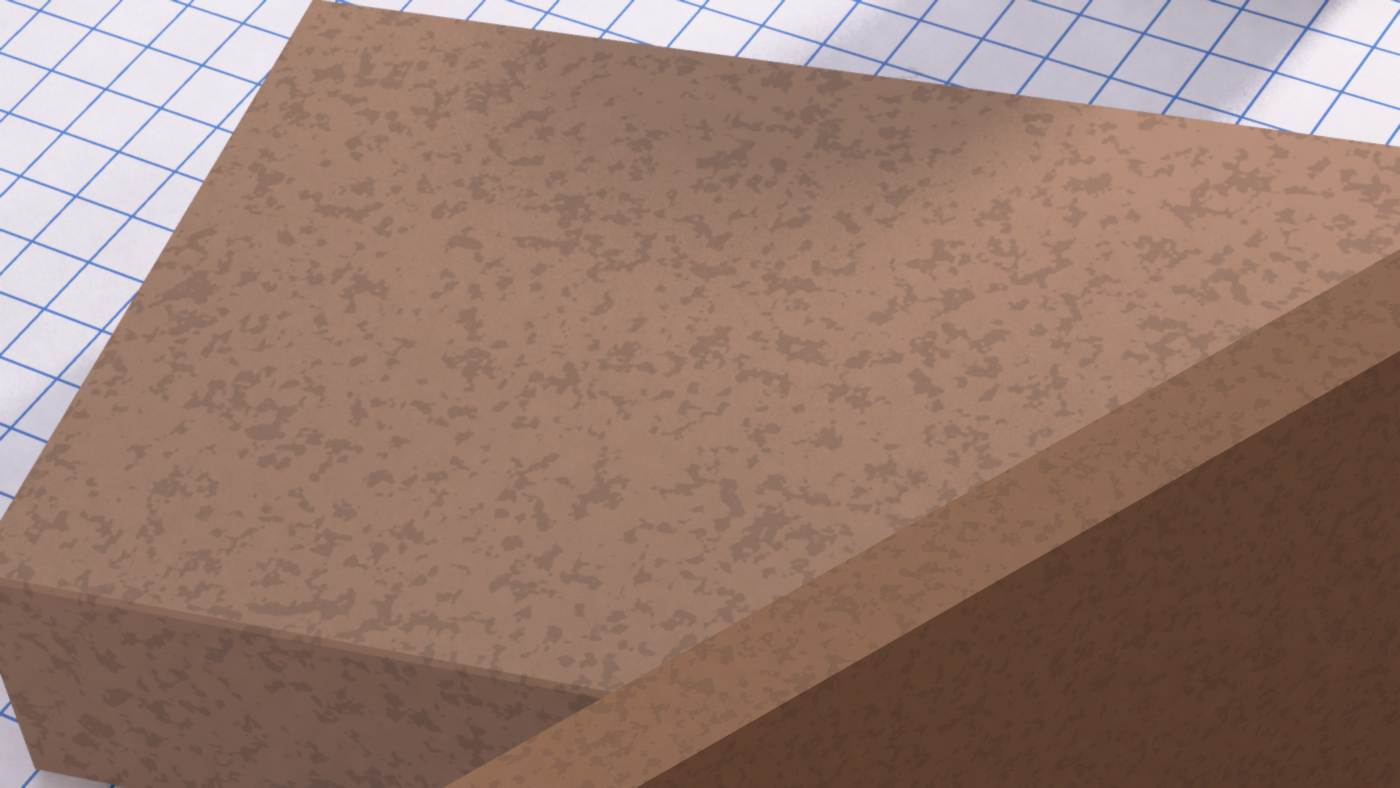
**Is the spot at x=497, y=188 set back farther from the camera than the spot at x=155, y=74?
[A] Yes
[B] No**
[B] No

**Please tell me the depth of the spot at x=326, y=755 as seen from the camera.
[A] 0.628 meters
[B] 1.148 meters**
[A] 0.628 meters

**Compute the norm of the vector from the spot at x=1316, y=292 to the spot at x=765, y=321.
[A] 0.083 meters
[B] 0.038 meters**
[A] 0.083 meters

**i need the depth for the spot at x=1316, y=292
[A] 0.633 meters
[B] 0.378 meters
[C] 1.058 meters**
[A] 0.633 meters

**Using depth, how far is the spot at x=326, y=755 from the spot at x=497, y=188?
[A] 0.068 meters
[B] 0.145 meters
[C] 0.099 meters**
[C] 0.099 meters

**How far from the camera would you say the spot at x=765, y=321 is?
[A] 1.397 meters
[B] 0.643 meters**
[B] 0.643 meters

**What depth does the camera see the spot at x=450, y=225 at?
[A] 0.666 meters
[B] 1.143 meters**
[A] 0.666 meters

